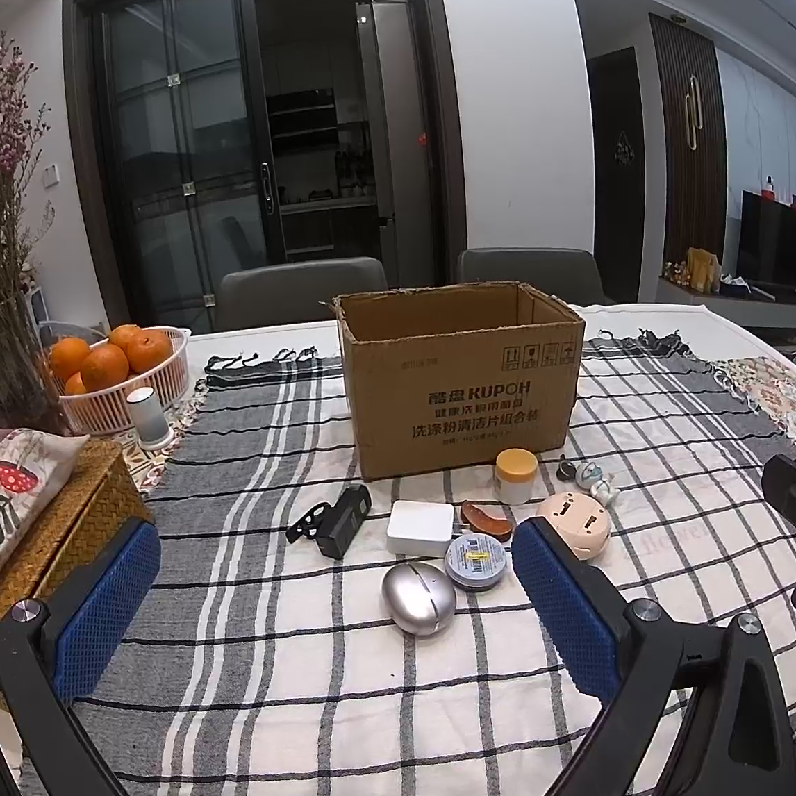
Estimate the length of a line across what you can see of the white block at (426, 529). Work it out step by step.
Physical size ≈ 5.5 cm
Opposite edges: (387, 527), (453, 532)
Size in the image = √((453 − 387)² + (532 − 527)²) = 66 px
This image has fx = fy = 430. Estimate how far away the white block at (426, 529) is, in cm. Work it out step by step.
Depth = focal length × physical size / size in the image = 430 × 5.5 / 66 = 35.8 cm
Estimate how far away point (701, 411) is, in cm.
43.5
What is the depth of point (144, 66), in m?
1.248
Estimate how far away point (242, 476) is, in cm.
45.4
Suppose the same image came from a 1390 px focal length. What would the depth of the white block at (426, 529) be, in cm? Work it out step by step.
Depth = focal length × physical size / size in the image = 1390 × 5.5 / 66 = 115.8 cm
